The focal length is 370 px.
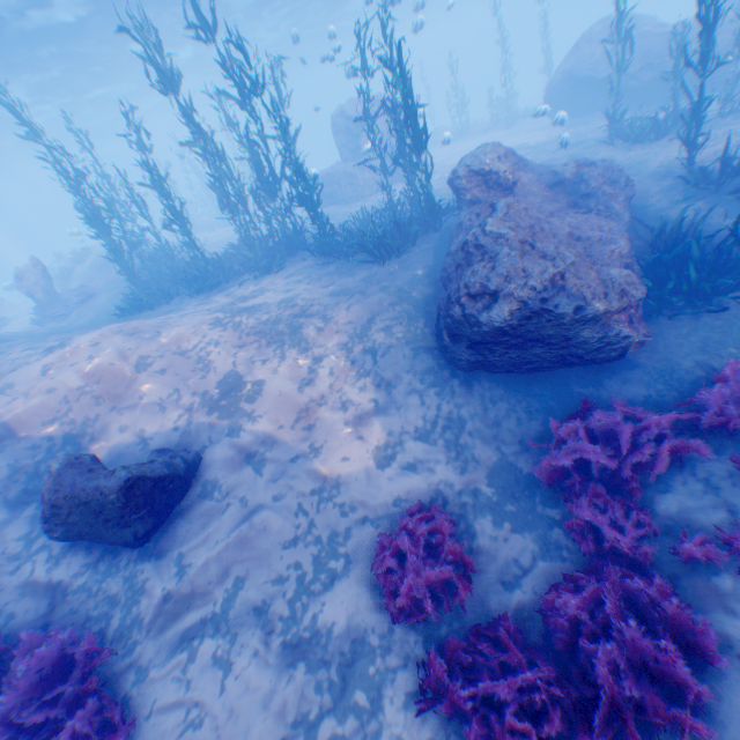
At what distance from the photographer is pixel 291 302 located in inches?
376

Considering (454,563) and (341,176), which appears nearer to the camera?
(454,563)

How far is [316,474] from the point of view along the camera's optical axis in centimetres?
621

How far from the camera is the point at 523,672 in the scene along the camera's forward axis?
3.90 meters

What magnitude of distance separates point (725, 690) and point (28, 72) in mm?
39997

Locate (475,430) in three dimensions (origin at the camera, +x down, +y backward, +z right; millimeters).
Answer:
(1062, -6473, 1851)

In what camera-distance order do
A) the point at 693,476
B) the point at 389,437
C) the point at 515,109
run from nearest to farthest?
the point at 693,476 < the point at 389,437 < the point at 515,109

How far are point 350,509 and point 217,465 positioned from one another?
2.58 meters

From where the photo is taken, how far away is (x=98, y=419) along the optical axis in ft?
24.3

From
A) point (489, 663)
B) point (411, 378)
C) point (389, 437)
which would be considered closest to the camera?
point (489, 663)

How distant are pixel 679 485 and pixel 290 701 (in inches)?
219

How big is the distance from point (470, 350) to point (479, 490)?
249 cm

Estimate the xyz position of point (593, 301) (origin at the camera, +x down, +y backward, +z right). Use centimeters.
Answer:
(-110, -593, 359)

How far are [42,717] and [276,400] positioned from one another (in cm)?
490

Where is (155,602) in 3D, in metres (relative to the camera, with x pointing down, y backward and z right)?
(3.37, -5.36, -3.10)

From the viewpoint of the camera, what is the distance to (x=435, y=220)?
34.7 feet

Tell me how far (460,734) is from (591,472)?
3688 millimetres

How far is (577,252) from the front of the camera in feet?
24.2

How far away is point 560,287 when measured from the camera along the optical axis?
19.7 ft

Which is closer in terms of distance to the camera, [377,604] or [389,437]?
[377,604]

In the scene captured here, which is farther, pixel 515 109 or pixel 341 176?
pixel 515 109

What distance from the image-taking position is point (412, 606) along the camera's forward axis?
4734 mm

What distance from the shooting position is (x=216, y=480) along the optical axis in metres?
6.42
